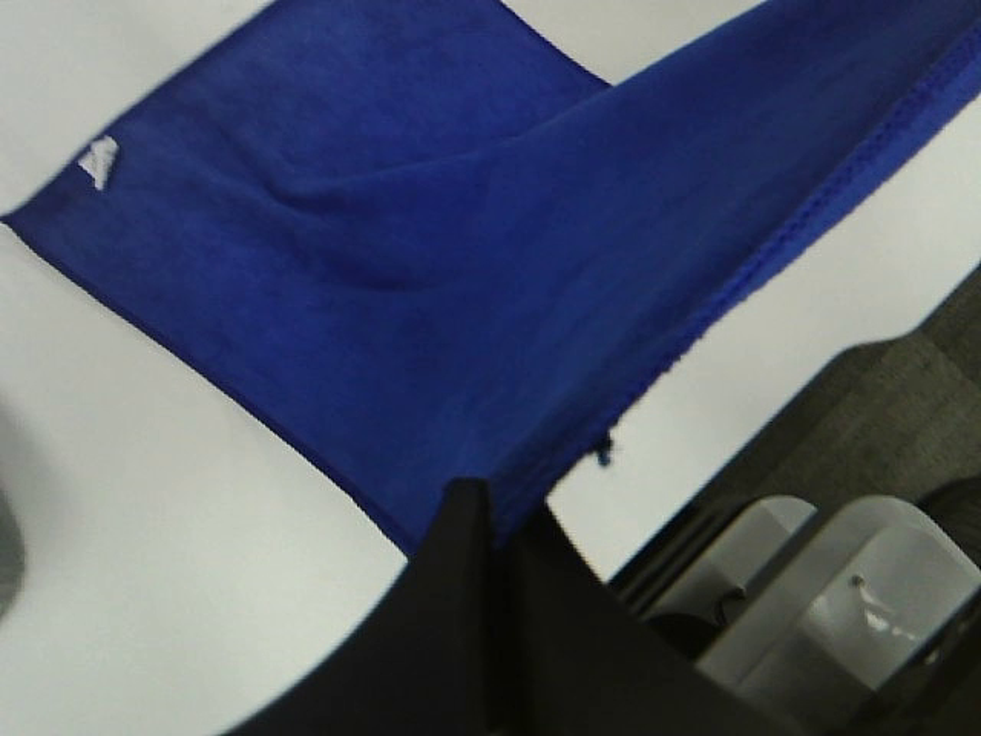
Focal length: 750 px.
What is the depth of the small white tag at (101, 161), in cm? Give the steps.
True size ≈ 2.6 cm
Edges: (90, 175), (116, 143)
Size in the image = √((116 − 90)² + (175 − 143)²) = 41 px
Depth = focal length × true size ÷ size in the image = 750 × 2.6 ÷ 41 = 47.6 cm
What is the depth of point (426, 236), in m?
0.48
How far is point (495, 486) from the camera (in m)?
0.11
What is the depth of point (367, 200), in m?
0.48
